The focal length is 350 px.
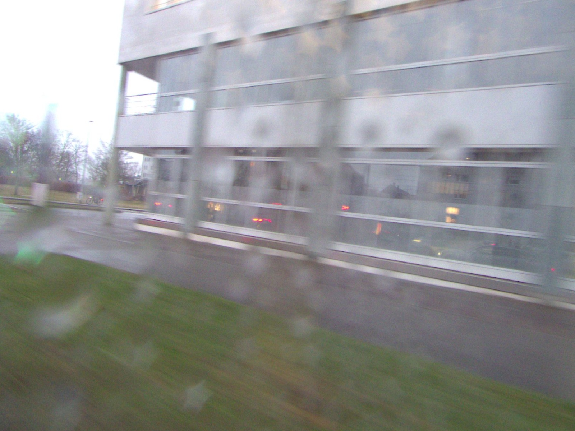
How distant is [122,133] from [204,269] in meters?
11.1

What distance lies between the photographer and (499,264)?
767 centimetres

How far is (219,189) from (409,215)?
6.66 metres

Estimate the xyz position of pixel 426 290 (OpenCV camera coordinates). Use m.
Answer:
(2.91, 1.51, 7.23)

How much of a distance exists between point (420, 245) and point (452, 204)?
1221mm

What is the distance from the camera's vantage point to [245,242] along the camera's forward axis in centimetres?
1129

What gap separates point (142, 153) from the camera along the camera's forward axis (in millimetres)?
16999

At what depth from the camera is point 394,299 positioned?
6.15 metres

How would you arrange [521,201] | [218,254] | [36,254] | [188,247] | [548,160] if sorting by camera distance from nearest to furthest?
[36,254]
[548,160]
[521,201]
[218,254]
[188,247]

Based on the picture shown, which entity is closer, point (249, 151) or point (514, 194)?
point (514, 194)

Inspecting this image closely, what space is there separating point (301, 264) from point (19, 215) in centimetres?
1919

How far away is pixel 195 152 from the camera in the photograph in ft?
42.1

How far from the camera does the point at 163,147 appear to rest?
14337 mm

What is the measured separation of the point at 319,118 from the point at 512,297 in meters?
6.80

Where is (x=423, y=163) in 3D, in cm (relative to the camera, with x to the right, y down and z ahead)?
(340, -125, 872)

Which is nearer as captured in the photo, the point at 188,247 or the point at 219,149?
the point at 188,247

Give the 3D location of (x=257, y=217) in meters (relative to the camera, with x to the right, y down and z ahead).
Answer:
(-0.97, 0.06, 11.60)

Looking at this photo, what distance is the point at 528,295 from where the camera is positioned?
700 cm

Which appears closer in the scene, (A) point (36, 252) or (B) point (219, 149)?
(A) point (36, 252)

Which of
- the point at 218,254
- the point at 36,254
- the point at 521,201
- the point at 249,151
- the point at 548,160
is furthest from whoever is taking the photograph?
the point at 249,151

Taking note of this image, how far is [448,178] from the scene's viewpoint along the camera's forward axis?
8708 millimetres

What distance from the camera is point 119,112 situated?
1597cm

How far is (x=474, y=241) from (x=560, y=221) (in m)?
1.70
